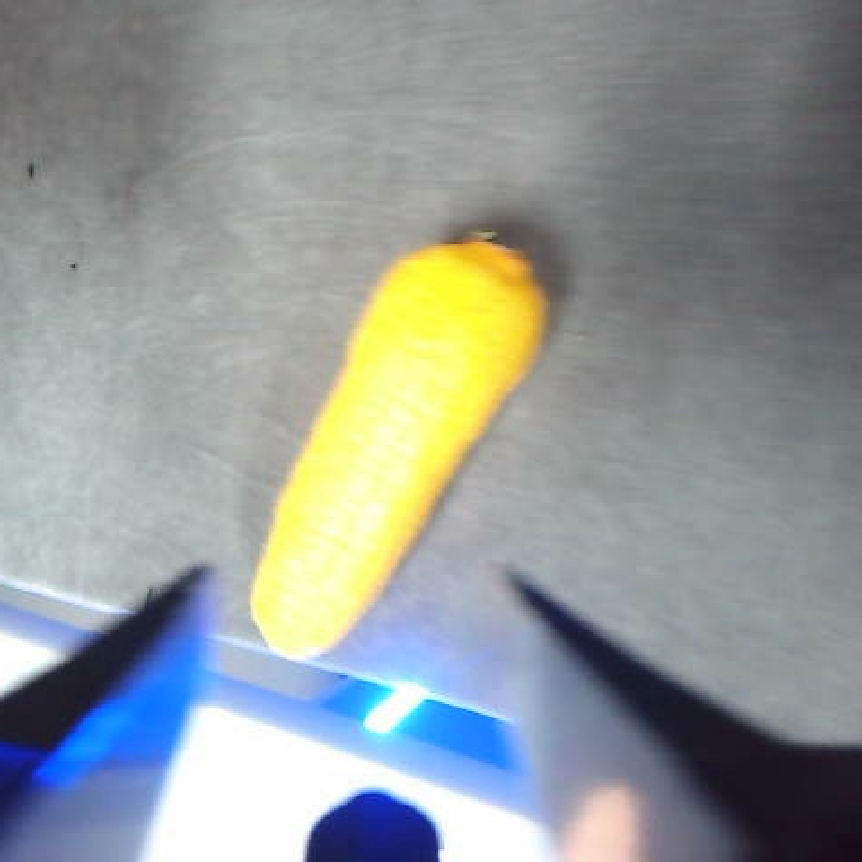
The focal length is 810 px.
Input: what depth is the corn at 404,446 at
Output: 21.9 cm
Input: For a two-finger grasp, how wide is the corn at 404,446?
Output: 4.3 cm
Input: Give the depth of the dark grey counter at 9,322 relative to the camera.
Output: 30.5 cm
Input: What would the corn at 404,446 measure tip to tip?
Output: 13.4 cm
